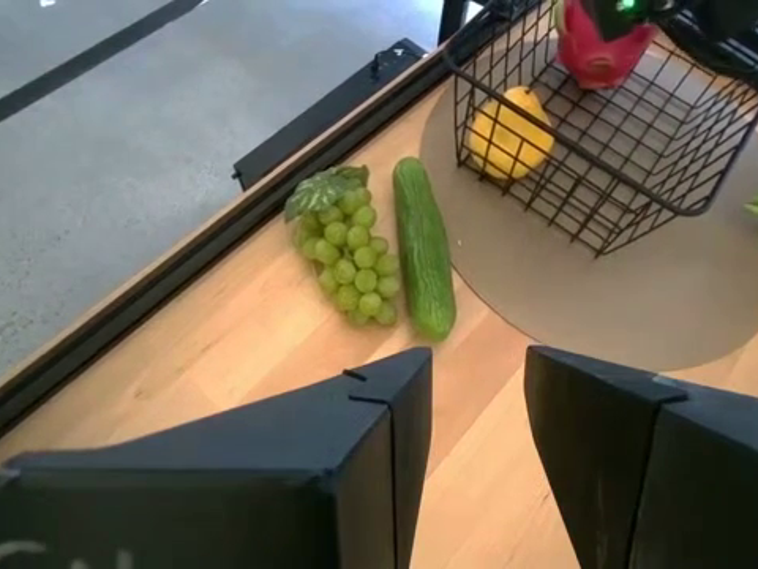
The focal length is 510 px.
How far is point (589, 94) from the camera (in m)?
0.542
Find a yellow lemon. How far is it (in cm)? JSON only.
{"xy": [510, 143], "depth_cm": 43.9}
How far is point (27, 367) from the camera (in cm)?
35.0
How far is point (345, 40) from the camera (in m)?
1.714
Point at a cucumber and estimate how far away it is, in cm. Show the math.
Position in the image: (419, 218)
Edge pixels: (399, 252), (447, 244)
Size in the image = sqrt((447 - 399)**2 + (252 - 244)**2) = 49 px
True size ~ 4.0 cm
Depth = focal length * true size / size in the image = 510 * 4.0 / 49 = 41.6 cm
